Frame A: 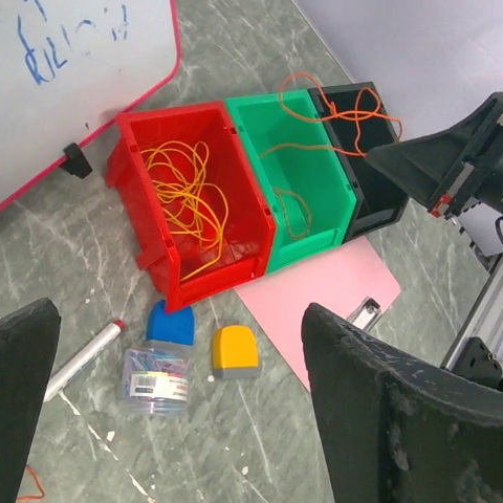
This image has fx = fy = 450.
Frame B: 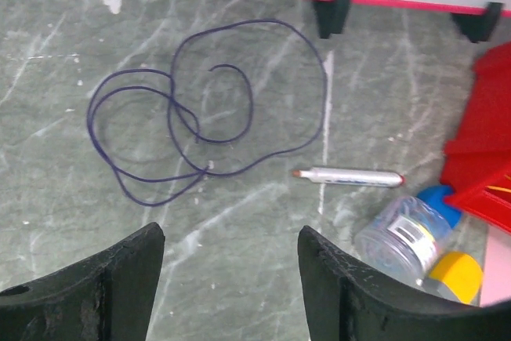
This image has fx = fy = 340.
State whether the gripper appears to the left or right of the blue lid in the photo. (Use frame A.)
right

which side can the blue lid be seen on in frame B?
right

